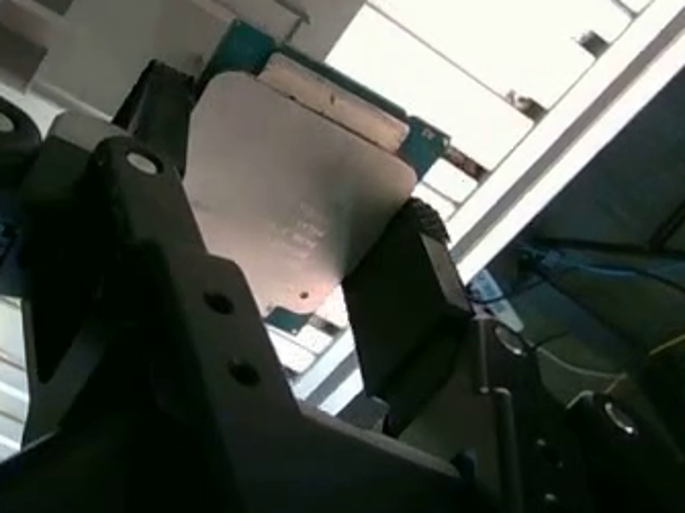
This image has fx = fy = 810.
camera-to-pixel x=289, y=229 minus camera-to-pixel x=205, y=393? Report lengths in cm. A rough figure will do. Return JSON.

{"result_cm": 8}

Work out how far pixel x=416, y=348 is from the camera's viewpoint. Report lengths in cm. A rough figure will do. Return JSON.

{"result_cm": 14}

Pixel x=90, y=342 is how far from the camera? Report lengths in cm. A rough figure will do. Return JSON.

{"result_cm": 10}

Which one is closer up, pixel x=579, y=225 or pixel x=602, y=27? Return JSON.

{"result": "pixel x=602, y=27"}

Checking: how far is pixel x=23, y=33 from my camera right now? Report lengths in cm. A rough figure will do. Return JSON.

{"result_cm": 33}

